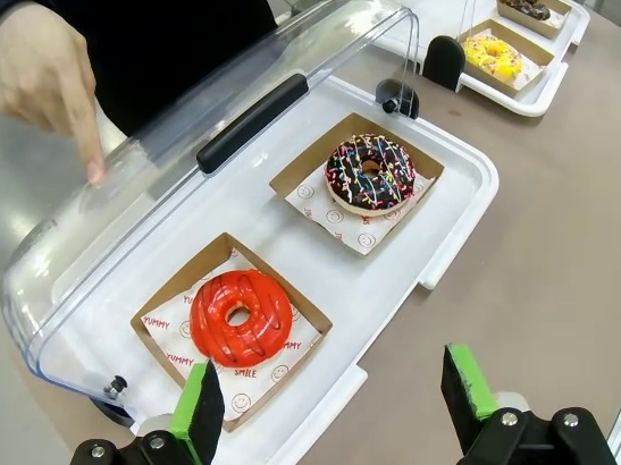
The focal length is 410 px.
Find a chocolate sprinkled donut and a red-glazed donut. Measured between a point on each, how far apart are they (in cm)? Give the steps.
Chocolate sprinkled donut: at (383, 188), depth ≈ 41.3 cm
Red-glazed donut: at (249, 344), depth ≈ 33.8 cm
Offset across the image ≈ 18.7 cm
Depth offset = 41.3 - 33.8 = 7.5 cm
Straight-line distance = √(offset across the image² + depth offset²) = √(18.7² + 7.5²) = 20.1 cm
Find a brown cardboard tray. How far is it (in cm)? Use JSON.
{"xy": [219, 248], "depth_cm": 39.7}
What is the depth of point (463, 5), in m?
0.648
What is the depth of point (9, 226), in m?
1.575
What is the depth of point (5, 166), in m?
1.759
